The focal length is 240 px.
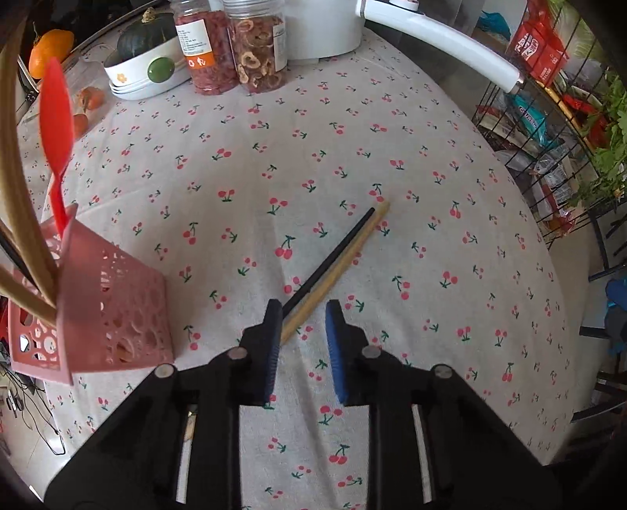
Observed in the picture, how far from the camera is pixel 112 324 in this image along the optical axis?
0.279 feet

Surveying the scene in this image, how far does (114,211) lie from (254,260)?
149mm

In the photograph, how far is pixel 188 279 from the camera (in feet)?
0.515

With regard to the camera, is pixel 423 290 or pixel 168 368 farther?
pixel 423 290

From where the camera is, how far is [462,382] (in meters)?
0.055

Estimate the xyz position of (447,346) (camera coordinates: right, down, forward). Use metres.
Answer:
(0.104, 0.071, 0.139)

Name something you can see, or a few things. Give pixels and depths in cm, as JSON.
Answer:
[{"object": "cherry-print tablecloth", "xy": [392, 130], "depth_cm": 20.7}, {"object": "pink utensil basket", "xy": [114, 314], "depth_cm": 8.9}]

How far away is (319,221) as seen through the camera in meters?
0.173

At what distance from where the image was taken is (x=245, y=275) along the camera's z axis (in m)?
0.158

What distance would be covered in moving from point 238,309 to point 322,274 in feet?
0.198

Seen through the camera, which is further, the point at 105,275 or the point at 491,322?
the point at 491,322

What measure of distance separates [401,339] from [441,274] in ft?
0.191

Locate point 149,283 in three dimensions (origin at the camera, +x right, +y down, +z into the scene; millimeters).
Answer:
(-100, 24, 134)

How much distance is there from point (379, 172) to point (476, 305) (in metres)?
0.136

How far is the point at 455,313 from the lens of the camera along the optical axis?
0.148 metres

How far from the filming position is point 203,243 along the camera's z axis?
16.6 centimetres

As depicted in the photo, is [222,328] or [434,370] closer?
[434,370]

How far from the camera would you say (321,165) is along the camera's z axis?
0.191 m
